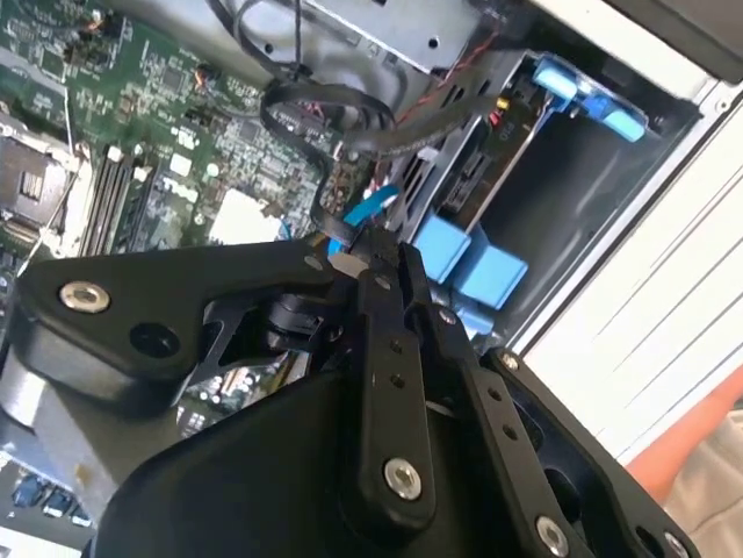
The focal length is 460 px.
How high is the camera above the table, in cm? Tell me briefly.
The camera is at 33.6 cm.
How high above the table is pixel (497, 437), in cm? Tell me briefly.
Its height is 27.9 cm.
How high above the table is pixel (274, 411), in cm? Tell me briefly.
Its height is 28.0 cm.
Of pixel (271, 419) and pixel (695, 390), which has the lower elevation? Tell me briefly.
It's pixel (695, 390).
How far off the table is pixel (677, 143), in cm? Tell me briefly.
It's 16.0 cm up.
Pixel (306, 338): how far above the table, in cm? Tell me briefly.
It's 24.4 cm up.
